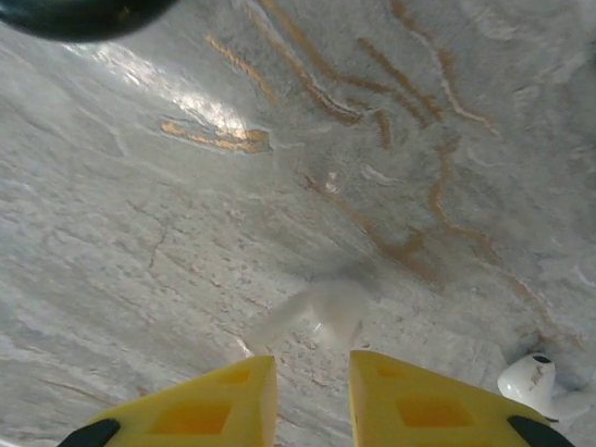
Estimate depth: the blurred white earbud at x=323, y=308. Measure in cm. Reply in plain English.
The blurred white earbud at x=323, y=308 appears at a camera distance of 12.0 cm.
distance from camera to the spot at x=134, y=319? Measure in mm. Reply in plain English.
In this image, the depth of the spot at x=134, y=319 is roughly 135 mm.
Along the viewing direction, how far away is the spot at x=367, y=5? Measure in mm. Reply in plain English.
Along the camera's viewing axis, the spot at x=367, y=5 is 73 mm out.
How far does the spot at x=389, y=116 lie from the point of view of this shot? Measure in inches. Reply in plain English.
The camera is separated from the spot at x=389, y=116 by 3.3 in.
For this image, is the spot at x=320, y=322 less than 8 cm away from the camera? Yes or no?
No
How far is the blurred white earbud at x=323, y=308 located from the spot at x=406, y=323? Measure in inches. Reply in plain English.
The blurred white earbud at x=323, y=308 and the spot at x=406, y=323 sit about 0.9 in from each other.
